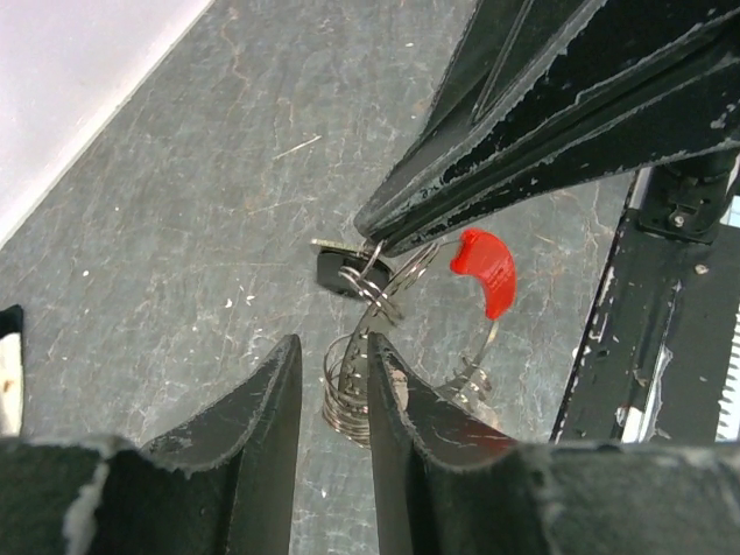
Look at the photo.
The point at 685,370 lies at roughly 46 cm from the camera.
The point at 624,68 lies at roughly 8 cm from the camera.
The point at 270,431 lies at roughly 8 cm from the camera.
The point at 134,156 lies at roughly 68 cm from the camera.
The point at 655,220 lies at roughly 52 cm from the camera.
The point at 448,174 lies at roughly 11 cm from the camera.
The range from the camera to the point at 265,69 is 74 cm.
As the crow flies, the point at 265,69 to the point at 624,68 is 73 cm.
